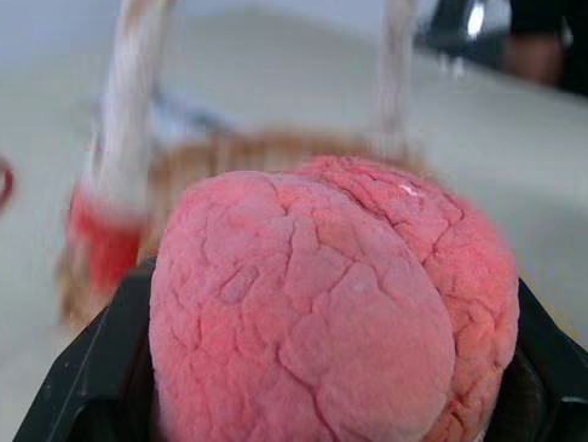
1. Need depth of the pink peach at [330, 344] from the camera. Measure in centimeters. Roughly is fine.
5 centimeters
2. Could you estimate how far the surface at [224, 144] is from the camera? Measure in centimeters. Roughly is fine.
31 centimeters
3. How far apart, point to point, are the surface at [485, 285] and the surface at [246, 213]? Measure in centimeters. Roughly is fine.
3 centimeters
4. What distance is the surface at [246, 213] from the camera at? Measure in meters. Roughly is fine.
0.07 meters
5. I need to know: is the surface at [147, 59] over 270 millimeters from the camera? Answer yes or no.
no
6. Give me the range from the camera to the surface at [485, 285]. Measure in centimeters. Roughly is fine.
6 centimeters
